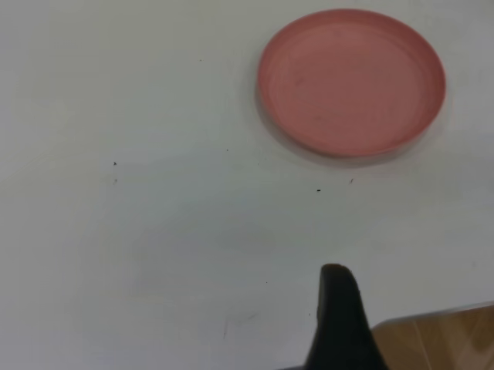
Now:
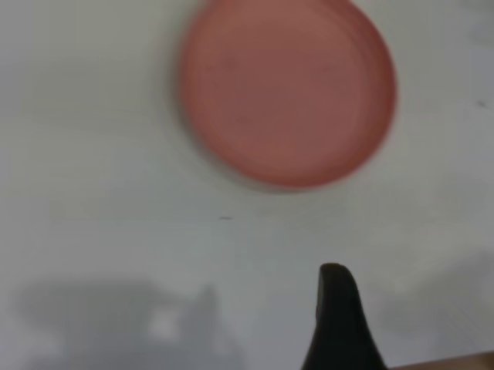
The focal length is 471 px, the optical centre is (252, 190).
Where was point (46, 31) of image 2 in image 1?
[171, 88]
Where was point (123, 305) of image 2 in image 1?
[248, 261]
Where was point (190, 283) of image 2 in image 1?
[298, 240]
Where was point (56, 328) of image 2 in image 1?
[201, 282]
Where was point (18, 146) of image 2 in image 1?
[161, 162]
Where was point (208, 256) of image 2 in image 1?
[309, 219]
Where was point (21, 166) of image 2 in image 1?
[165, 174]
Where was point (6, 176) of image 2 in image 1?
[155, 182]
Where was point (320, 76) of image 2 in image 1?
[380, 75]
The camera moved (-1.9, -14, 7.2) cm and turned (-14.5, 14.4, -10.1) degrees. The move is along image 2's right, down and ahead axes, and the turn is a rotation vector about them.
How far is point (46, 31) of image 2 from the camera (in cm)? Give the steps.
Match in image 1: (171, 88)
Lens distortion: small
With the camera's turn undone = (171, 88) rotated by (14.5, -14.4, 10.1) degrees = (60, -89)
Disparity in y = -89 - 31 = -120 px
Pixels from centre = -89 - 190 = -279 px
Depth = (focal length × move down - pixels from centre × move ahead) / disparity = (471 × (-14) - (-279) × 7.2) / (-120) = (-6594 - (-2008.8)) / (-120) = -4585.2 / (-120) = 38.2 cm
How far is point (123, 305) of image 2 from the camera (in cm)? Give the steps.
Match in image 1: (248, 261)
Lens distortion: small
With the camera's turn undone = (248, 261) rotated by (14.5, -14.4, 10.1) degrees = (125, 129)
Disparity in y = 129 - 305 = -176 px
Pixels from centre = 129 - 190 = -61 px
Depth = (focal length × move down - pixels from centre × move ahead) / disparity = (471 × (-14) - (-61) × 7.2) / (-176) = (-6594 - (-439.2)) / (-176) = -6154.8 / (-176) = 35.0 cm
